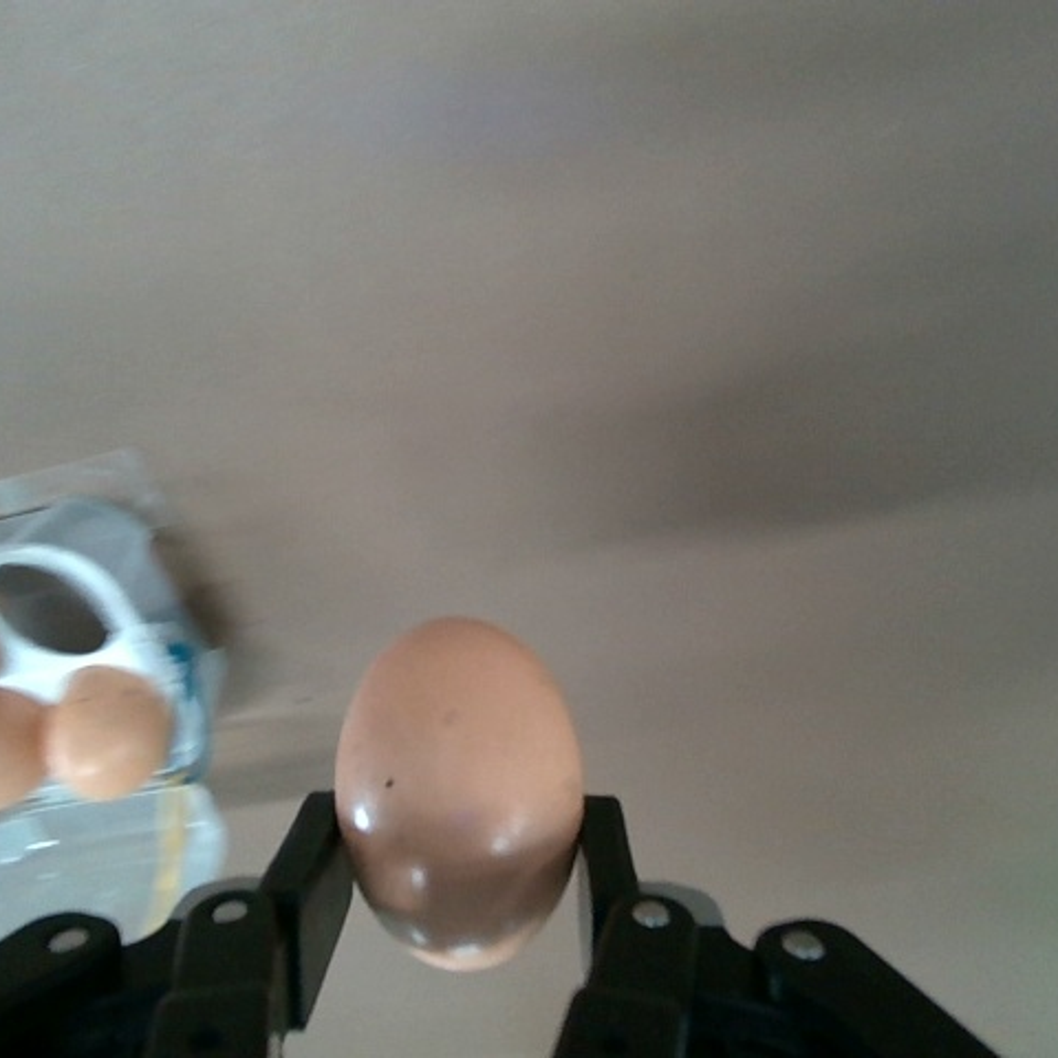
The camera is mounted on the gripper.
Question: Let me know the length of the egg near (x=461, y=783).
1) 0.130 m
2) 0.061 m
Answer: 2

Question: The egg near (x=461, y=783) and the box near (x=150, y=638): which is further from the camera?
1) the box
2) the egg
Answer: 1

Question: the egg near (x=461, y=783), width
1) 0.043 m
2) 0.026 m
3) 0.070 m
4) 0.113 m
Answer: 1

